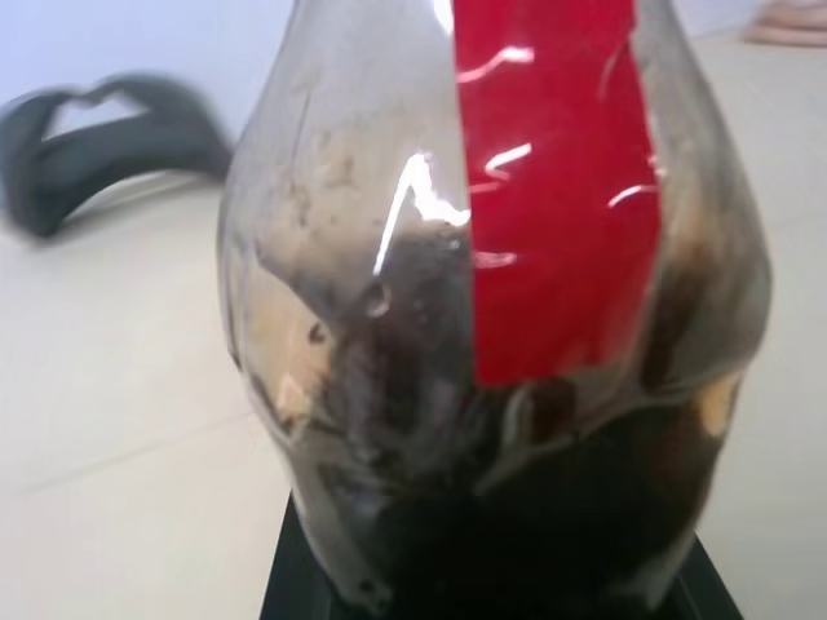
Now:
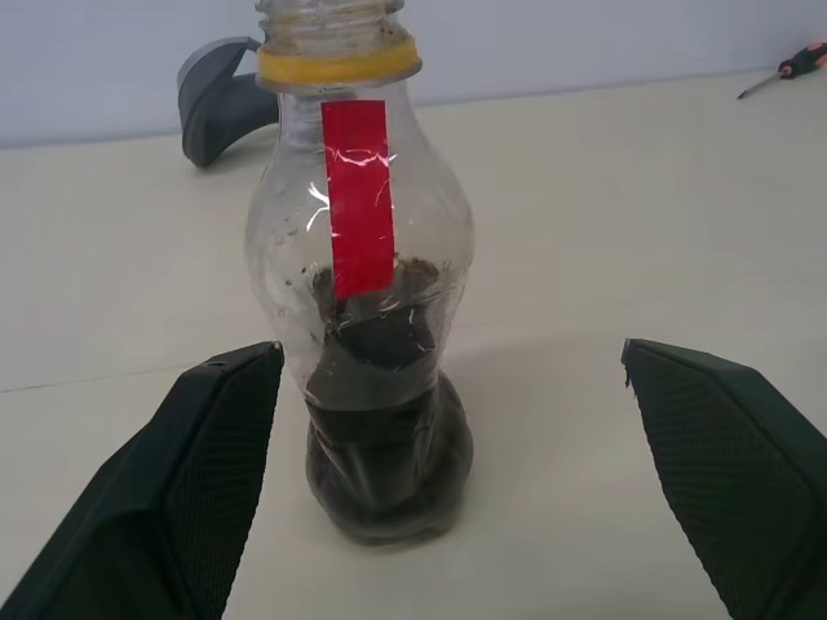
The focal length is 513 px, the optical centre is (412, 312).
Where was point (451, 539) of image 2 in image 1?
out of view
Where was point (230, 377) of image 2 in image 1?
on the gripper
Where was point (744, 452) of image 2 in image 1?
on the gripper
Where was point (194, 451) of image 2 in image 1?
on the gripper
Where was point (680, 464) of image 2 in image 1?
on the gripper
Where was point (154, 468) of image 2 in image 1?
on the gripper
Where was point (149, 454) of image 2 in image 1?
on the gripper
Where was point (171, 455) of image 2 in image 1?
on the gripper
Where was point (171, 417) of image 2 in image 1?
on the gripper
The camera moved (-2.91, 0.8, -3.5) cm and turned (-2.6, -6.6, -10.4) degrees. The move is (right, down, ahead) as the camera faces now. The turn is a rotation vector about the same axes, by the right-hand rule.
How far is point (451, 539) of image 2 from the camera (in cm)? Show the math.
Same point in image 1: out of view, so can't triangulate
Estimated depth ≈ 17.6 cm
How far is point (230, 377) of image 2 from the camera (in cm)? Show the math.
Same point in image 1: it moves with the camera, so can't triangulate
Estimated depth ≈ 7.7 cm
